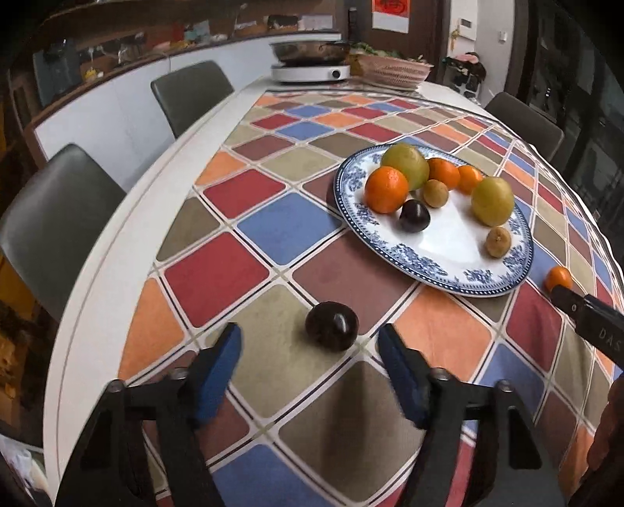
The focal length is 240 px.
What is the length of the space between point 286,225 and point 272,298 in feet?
0.229

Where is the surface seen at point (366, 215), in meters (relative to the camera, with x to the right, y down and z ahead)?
(0.047, -0.041, 0.190)

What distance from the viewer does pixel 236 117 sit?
38.9 centimetres

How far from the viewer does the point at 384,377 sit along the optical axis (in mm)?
125

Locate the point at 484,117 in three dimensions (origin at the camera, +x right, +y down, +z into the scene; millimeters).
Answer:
(543, -457, 484)

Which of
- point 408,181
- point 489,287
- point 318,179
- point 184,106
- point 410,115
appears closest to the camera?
point 489,287

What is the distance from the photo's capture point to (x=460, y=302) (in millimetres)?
150

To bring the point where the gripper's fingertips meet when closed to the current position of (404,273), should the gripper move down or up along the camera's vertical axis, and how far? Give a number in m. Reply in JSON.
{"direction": "up", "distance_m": 0.029}

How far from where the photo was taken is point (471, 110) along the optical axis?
513 mm

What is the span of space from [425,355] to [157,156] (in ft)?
3.911

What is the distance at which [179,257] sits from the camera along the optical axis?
0.184 meters

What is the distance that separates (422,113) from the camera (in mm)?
404

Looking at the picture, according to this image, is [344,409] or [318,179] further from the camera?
[318,179]

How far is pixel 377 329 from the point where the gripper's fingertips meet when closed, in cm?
4.6

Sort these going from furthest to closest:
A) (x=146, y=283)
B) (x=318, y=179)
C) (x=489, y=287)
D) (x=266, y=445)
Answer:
(x=318, y=179) > (x=146, y=283) > (x=489, y=287) > (x=266, y=445)

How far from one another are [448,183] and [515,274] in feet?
0.364

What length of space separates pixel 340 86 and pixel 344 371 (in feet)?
2.320

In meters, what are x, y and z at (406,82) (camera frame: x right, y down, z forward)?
(0.286, -0.535, 0.509)

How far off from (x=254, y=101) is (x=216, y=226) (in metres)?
0.437

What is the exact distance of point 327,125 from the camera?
0.335 m

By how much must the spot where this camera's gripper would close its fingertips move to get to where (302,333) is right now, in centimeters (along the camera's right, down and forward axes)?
(-0.4, 0.7, 1.4)

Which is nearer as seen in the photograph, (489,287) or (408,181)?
(489,287)

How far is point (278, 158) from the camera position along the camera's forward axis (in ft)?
0.889

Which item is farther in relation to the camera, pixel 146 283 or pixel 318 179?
pixel 318 179

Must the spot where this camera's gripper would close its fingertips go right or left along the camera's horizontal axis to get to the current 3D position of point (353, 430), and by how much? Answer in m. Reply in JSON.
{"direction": "right", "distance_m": 0.025}

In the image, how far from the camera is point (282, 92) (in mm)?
504

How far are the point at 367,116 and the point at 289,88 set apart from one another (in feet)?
1.034
